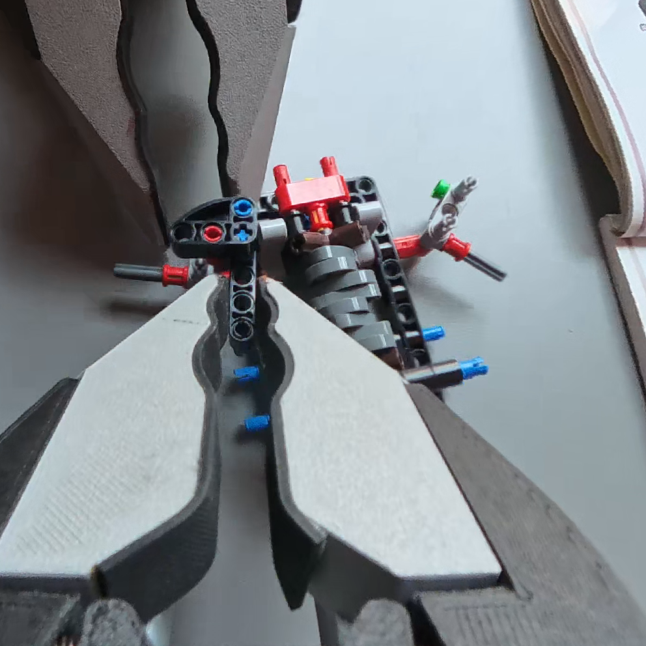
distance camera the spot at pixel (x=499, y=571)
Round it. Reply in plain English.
It's roughly 0.07 metres from the lens.
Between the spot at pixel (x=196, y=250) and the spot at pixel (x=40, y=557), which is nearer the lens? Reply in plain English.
The spot at pixel (x=40, y=557) is nearer.
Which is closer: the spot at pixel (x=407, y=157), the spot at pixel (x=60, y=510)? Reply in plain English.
It looks like the spot at pixel (x=60, y=510) is nearer.
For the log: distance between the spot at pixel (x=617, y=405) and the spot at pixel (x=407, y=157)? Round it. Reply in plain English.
The distance is about 0.12 metres.
